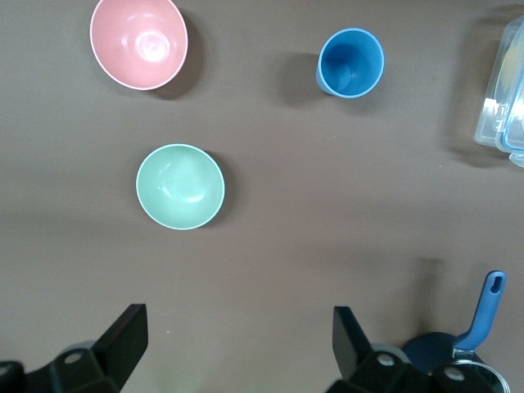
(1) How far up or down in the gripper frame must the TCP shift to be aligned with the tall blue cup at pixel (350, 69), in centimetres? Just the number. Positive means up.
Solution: 22.2
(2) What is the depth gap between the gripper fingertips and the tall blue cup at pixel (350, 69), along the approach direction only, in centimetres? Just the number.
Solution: 35.8
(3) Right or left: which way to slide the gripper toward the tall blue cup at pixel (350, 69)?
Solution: right
